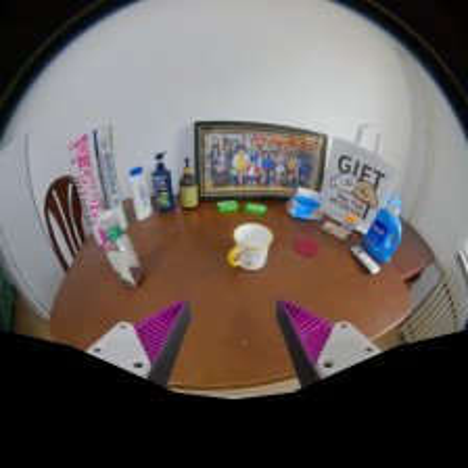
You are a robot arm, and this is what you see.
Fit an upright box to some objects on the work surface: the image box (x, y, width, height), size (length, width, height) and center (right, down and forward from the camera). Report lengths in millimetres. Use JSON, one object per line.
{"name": "white mug", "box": [228, 224, 46, 46], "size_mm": [116, 101, 95], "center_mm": [46, 43, 474]}

